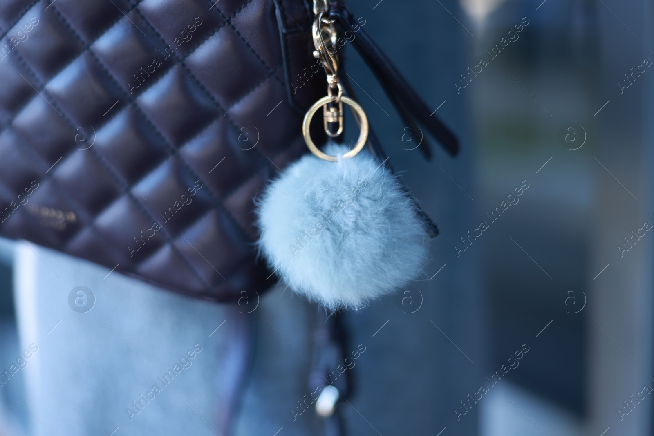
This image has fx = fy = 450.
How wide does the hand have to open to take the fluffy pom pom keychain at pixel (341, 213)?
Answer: 0.073 metres
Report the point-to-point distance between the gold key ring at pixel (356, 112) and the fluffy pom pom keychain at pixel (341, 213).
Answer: 0.052 metres
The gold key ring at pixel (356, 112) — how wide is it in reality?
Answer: 0.031 metres
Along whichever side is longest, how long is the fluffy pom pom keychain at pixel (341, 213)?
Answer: 0.139 metres
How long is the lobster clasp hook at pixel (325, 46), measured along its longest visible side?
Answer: 0.035 metres
